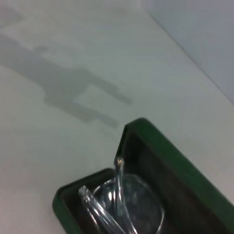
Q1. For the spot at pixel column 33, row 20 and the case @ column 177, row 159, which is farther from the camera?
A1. The spot at pixel column 33, row 20

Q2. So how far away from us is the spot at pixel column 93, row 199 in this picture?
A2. 22.9 centimeters

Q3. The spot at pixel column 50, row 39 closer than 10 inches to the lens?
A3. Nope

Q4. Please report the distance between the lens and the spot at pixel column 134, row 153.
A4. 23.8 centimeters

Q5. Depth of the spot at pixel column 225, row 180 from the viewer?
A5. 35.7 centimeters

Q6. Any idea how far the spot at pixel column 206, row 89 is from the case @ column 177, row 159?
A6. 33.0 centimeters

